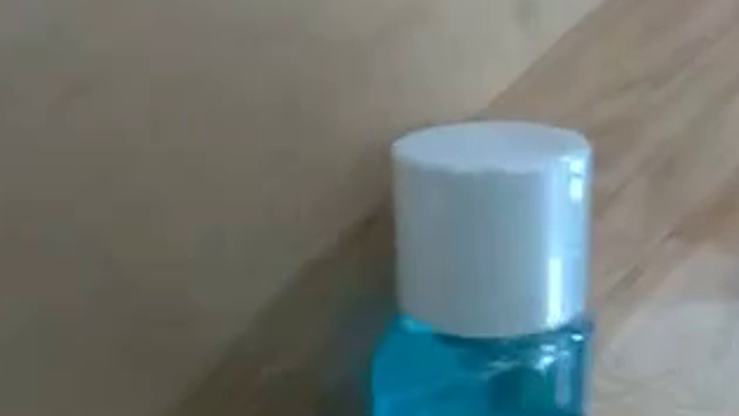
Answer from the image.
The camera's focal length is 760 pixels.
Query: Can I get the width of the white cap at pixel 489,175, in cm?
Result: 1.9 cm
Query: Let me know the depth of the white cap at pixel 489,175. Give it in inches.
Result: 2.8 in
